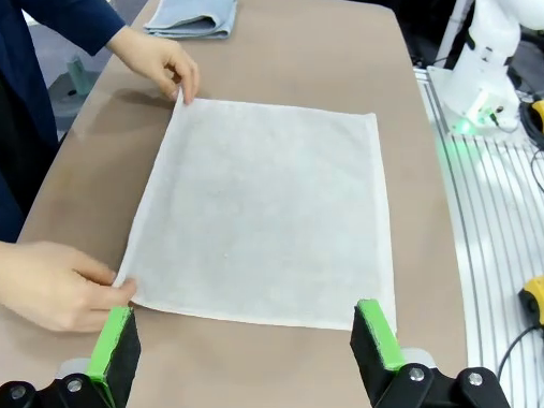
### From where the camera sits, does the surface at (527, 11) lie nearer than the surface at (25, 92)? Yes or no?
No

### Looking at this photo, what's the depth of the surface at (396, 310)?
0.435 m

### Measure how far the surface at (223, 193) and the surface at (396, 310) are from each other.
0.268 m

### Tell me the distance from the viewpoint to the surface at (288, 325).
0.423 m

